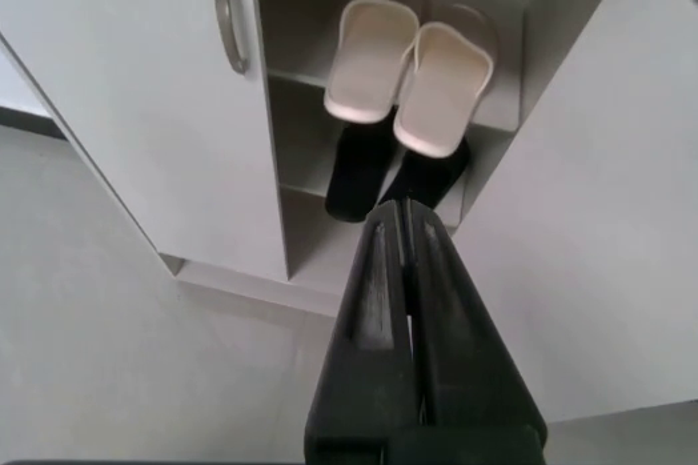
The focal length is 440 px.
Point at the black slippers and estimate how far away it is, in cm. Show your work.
Pixel: (352, 180)
Endpoints: (336, 152), (387, 172)
Apparent size = √((387 - 336)² + (172 - 152)²) = 55 px
Real size ≈ 9.2 cm
Distance = focal length × real size / apparent size = 440 × 9.2 / 55 = 73.6 cm
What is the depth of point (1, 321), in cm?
91.5
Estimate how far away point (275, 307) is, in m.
1.02
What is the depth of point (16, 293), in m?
0.95
